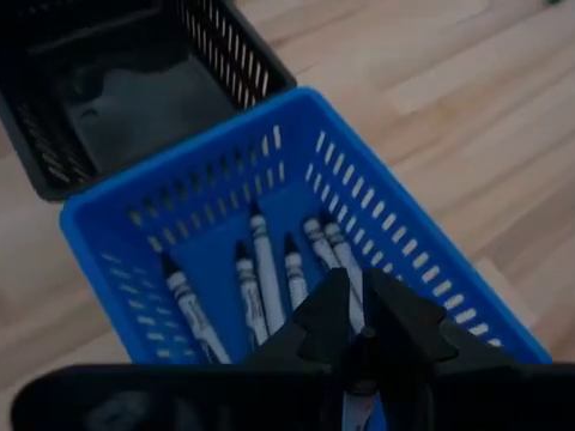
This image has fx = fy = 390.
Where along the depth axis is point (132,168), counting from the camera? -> 151 mm.
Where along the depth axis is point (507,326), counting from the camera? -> 134 mm.
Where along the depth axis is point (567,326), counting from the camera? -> 189 mm.
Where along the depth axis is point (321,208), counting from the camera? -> 206 mm.
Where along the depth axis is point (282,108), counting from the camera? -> 168 mm.
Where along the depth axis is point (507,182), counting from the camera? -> 224 mm.
